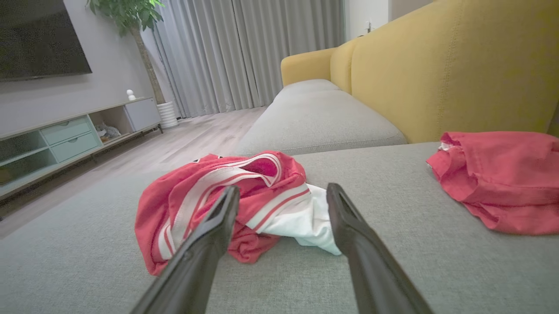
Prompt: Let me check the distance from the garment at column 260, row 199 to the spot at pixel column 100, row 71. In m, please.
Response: around 3.317 m

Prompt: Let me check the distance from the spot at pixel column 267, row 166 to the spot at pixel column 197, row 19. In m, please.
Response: around 4.045 m

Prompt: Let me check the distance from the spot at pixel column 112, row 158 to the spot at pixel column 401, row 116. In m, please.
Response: around 2.663 m

